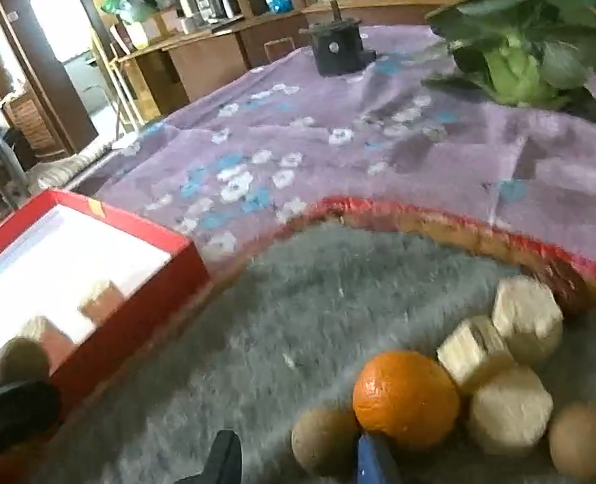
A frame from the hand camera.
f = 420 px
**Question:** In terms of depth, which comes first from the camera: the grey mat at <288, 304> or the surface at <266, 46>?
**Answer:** The grey mat at <288, 304> is closer.

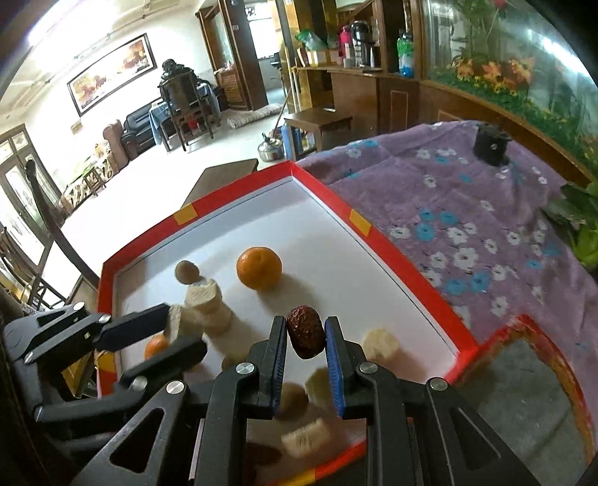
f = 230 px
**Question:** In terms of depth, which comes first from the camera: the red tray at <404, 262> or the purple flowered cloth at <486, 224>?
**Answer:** The red tray is closer.

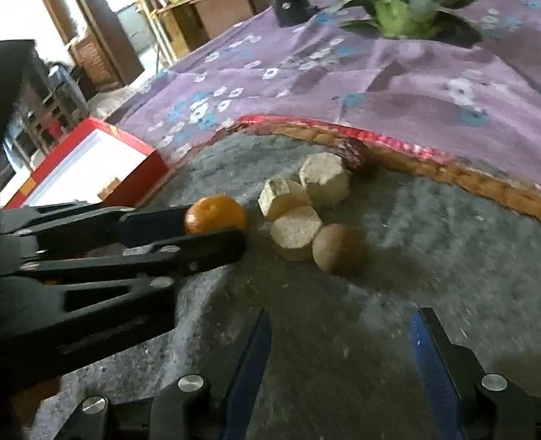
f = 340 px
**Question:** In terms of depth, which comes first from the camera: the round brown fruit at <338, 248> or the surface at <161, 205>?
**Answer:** The round brown fruit at <338, 248> is closer.

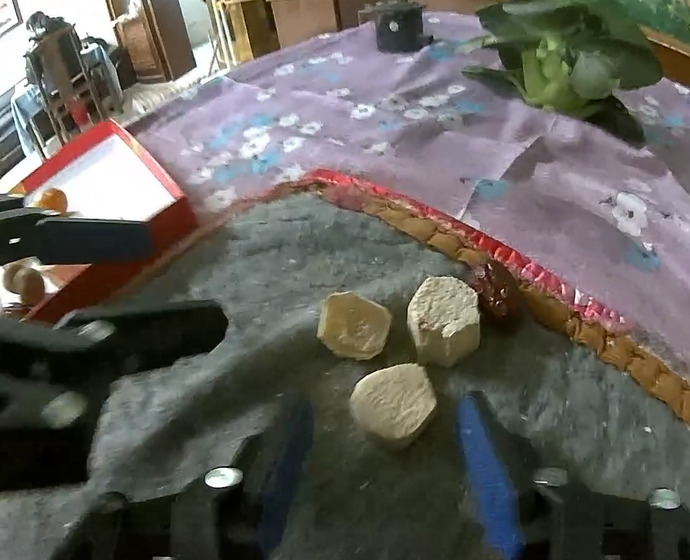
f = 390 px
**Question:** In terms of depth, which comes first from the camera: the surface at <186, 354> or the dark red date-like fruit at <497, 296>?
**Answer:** The surface at <186, 354> is closer.

